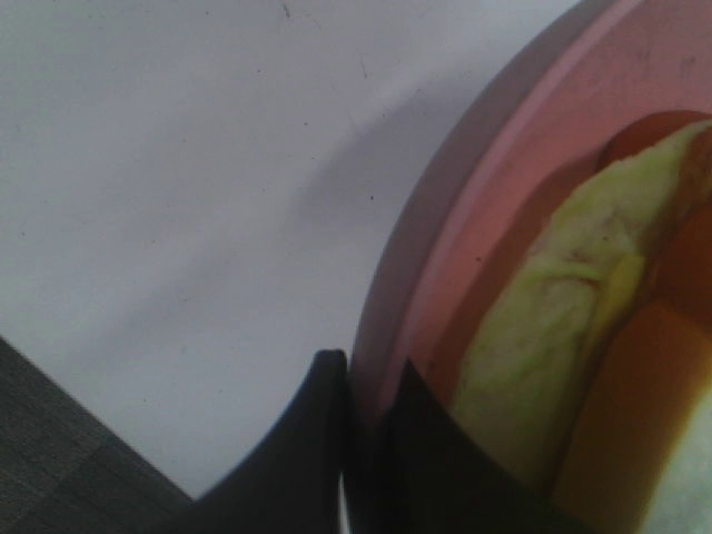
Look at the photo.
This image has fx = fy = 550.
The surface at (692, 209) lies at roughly 4 in from the camera.
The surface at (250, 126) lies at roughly 9 in from the camera.
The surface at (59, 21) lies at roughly 8 in from the camera.
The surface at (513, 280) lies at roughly 5 in from the camera.
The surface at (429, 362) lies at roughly 5 in from the camera.
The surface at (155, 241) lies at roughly 9 in from the camera.
